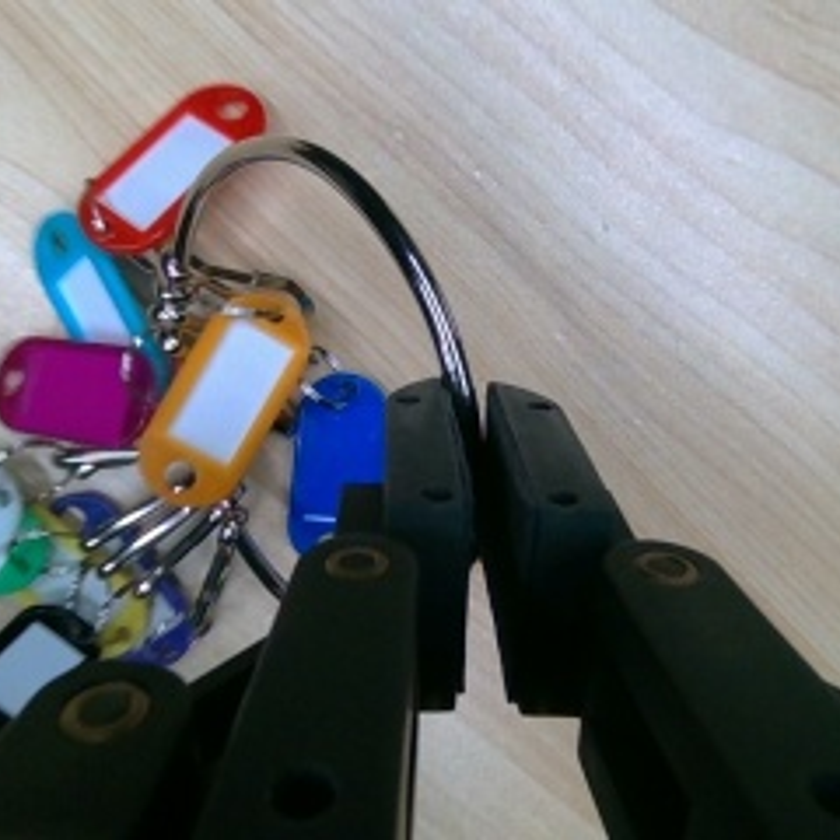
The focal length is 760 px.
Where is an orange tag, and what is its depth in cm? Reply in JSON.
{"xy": [232, 386], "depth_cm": 15.2}
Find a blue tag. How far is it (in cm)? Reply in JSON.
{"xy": [92, 302], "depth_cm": 16.5}
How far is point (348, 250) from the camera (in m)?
0.176
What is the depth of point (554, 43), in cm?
17.4
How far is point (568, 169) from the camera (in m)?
0.179
